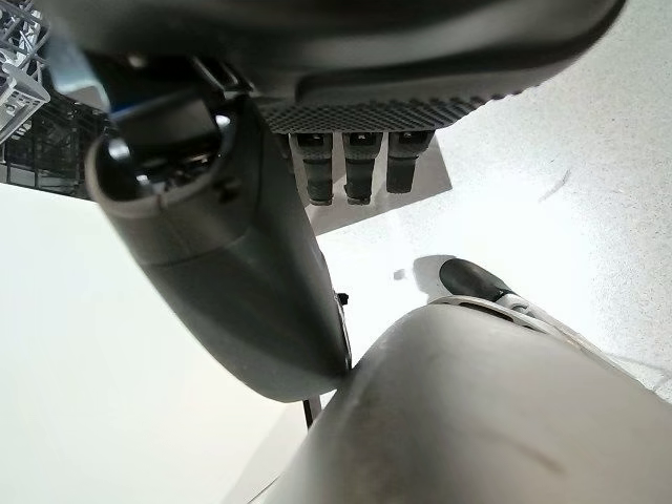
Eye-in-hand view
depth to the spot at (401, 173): 6.8 in
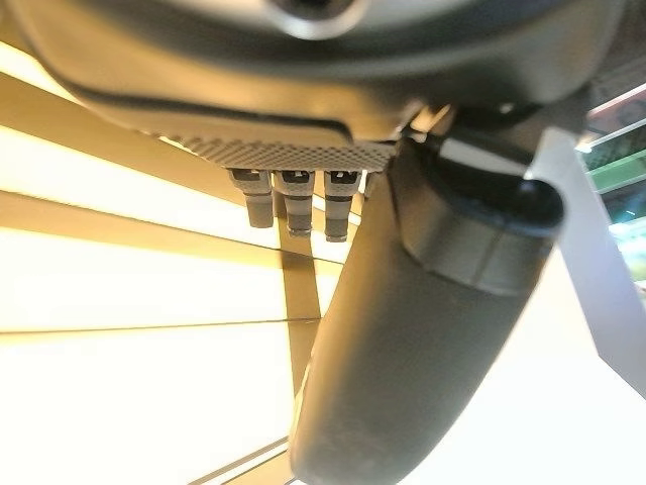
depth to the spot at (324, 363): 2.9 in
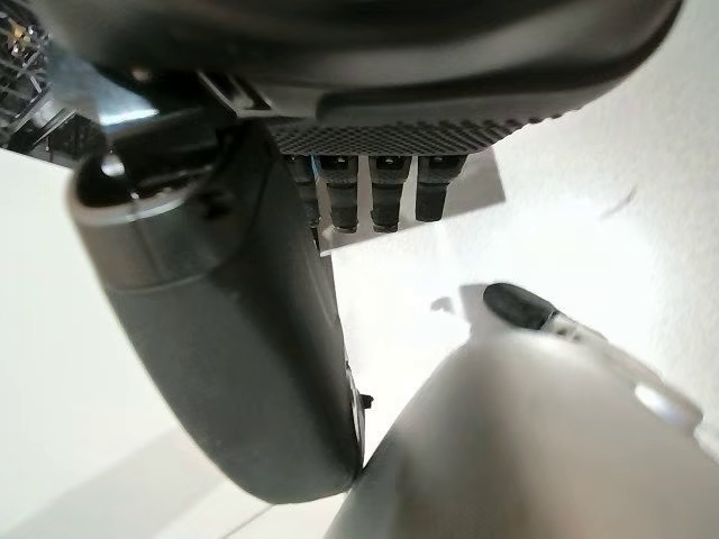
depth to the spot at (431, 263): 27.7 in
